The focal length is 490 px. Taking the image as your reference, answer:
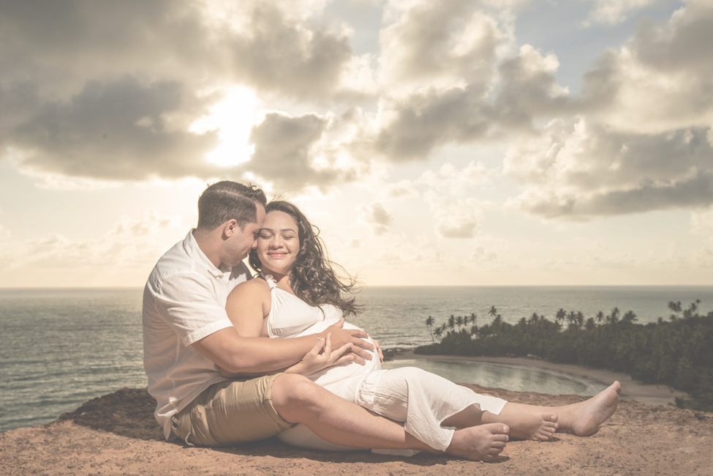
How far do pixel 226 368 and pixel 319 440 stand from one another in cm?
106

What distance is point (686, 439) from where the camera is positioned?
4.84 m

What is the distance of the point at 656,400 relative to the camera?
3519 centimetres

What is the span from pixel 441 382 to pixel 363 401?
647mm

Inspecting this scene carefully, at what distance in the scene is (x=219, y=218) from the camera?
432 cm

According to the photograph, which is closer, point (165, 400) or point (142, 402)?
point (165, 400)

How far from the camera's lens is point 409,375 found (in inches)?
152

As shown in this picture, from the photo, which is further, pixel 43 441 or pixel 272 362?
pixel 43 441

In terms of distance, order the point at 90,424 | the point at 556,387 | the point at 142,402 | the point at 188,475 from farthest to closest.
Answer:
the point at 556,387 > the point at 142,402 > the point at 90,424 > the point at 188,475

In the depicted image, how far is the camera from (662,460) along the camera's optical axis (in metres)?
4.17

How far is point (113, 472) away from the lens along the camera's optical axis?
383cm

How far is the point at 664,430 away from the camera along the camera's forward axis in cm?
517

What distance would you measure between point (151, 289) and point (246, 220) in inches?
39.2

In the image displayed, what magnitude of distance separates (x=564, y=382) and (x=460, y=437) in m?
44.3

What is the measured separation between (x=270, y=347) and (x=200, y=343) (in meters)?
0.53

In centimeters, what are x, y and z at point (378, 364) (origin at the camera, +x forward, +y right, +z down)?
(442, 20, 113)

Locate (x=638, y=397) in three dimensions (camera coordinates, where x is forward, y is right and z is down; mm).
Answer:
(36188, 20772, 11704)

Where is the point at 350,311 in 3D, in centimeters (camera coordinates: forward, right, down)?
(532, -6, 80)

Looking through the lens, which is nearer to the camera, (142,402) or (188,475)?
(188,475)

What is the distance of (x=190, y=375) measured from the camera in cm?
416

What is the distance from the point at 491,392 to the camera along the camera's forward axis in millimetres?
7082

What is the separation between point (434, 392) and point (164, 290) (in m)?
2.26

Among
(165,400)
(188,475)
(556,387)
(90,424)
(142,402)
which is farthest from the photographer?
(556,387)
